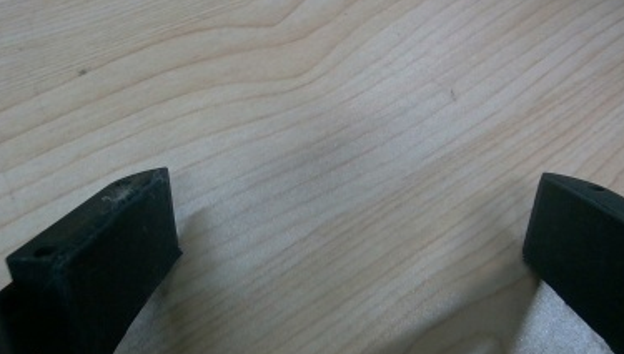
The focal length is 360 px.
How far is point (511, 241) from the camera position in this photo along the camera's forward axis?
0.321 ft

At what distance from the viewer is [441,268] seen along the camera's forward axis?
0.095 meters

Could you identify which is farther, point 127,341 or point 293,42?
point 293,42

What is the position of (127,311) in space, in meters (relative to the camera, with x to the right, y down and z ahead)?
(-0.035, 0.025, 0.068)

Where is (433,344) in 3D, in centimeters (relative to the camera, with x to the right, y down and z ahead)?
(3.0, 4.1, 8.8)

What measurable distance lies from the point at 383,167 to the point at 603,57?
0.091m

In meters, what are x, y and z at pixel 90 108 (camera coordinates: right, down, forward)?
(-0.071, -0.022, 0.115)

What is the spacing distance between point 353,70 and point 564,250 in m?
0.079

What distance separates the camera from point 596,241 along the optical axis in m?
0.067

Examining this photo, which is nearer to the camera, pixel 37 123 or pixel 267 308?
pixel 267 308

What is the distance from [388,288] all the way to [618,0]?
143mm

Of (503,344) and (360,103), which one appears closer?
(503,344)

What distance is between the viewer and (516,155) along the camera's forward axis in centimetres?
10.8

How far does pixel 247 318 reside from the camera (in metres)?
0.090

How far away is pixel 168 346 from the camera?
0.288 ft

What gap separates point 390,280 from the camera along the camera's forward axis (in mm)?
94

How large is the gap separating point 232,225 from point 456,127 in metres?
0.074

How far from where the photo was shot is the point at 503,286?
0.306ft

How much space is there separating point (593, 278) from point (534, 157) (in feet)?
0.160

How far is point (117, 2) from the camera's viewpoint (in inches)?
5.31

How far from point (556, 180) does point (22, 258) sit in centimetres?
9.8
